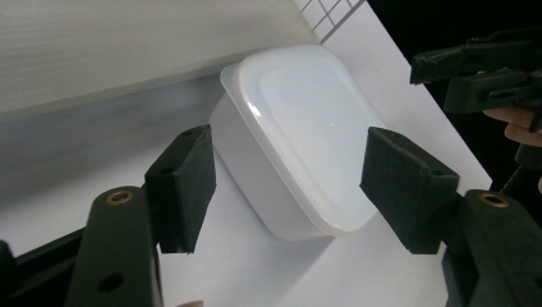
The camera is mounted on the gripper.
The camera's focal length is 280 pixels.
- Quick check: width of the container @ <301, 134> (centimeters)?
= 11.9
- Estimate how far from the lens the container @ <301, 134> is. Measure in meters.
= 0.166
